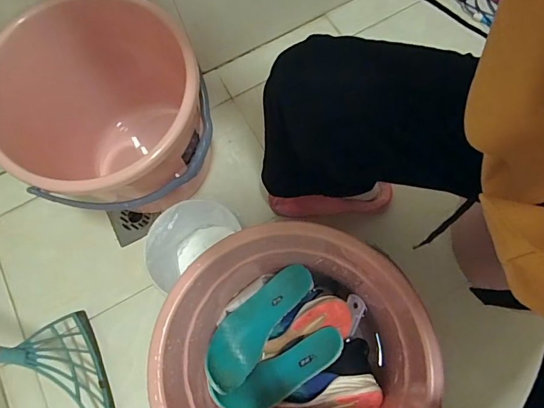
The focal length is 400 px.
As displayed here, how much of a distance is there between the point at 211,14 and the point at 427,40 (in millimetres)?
511

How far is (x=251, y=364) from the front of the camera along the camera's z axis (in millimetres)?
618

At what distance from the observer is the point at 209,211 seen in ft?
2.275

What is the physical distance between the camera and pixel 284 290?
24.94 inches

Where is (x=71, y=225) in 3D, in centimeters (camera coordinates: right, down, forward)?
(-42.1, 4.5, 85.1)

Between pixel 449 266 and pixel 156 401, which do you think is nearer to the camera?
pixel 156 401

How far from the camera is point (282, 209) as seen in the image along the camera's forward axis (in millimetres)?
781

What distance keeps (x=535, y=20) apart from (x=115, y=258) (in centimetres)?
80.2

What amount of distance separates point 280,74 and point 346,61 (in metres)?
0.078

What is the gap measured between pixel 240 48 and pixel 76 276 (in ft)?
1.953

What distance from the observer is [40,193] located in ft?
1.833

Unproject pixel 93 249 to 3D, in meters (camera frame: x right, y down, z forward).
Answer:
(-0.370, 0.094, 0.836)

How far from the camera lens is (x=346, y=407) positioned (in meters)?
0.558

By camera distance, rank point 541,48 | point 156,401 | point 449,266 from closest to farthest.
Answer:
point 541,48, point 156,401, point 449,266

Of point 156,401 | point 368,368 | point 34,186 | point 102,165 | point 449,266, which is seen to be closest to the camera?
point 156,401

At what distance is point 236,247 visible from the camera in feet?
1.652

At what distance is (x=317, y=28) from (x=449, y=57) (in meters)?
0.528

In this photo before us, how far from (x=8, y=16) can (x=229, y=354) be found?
0.602m

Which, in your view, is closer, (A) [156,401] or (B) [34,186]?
(A) [156,401]

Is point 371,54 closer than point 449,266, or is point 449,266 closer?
point 371,54

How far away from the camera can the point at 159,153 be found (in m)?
0.563

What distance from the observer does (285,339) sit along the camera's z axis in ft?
2.041

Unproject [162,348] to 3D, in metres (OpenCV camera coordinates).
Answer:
(-0.128, 0.169, 0.469)
